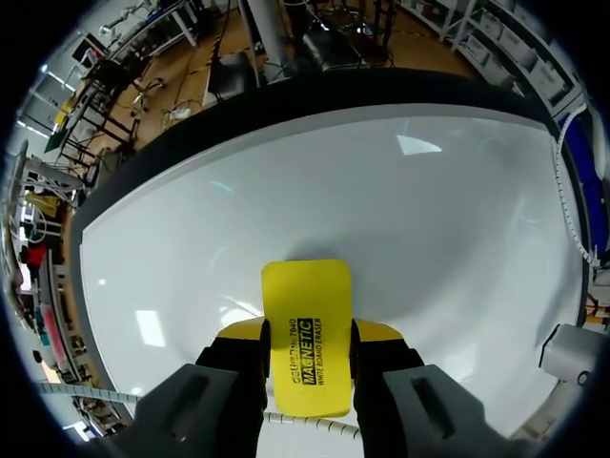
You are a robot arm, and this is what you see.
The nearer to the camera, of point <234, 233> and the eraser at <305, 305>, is the eraser at <305, 305>.
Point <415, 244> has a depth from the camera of 12.5 cm.
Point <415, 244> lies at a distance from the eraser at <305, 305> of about 8.5 cm.
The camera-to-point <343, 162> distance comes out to 13.7 cm.
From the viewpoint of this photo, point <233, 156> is 14.7 cm away.
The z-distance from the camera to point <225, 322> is 13.2 cm.
